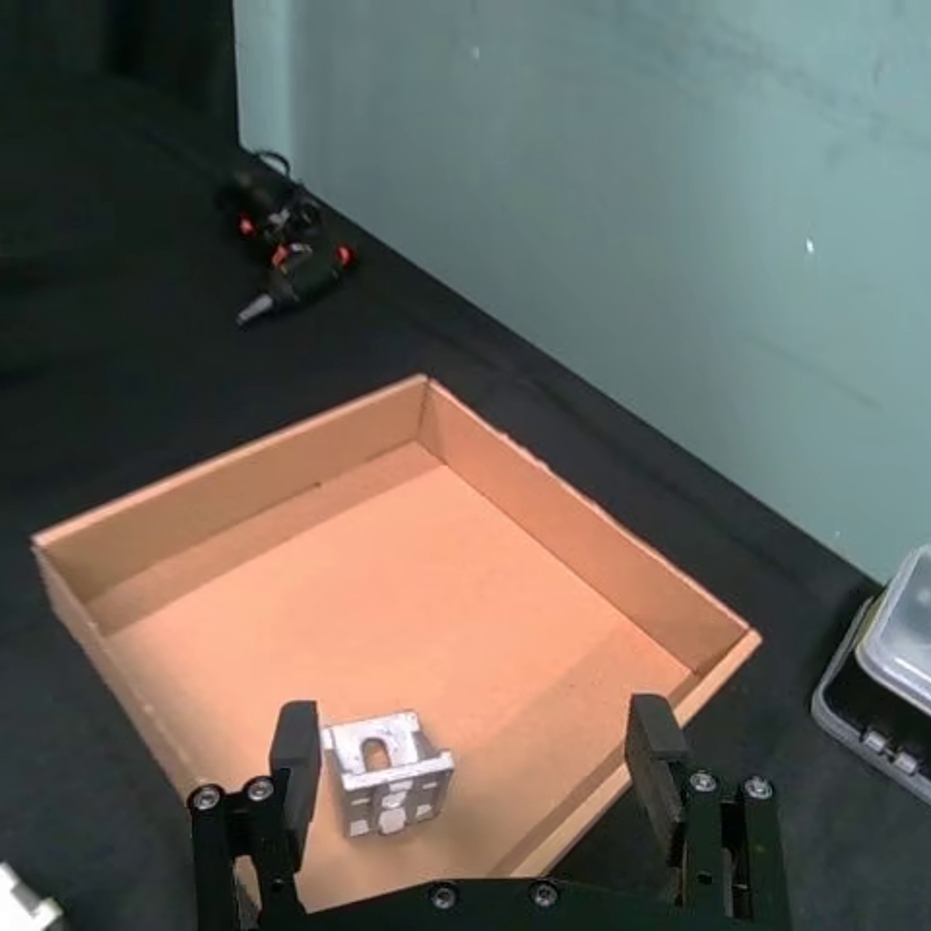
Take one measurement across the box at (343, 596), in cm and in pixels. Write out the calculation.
Actual size ≈ 19.9 cm
Opposite edges: (204, 466), (587, 825)
Apparent size = sqrt((587 - 204)^2 + (825 - 466)^2) = 525 px
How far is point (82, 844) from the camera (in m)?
0.241
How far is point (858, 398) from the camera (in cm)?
62.5
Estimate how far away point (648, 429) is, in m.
0.454
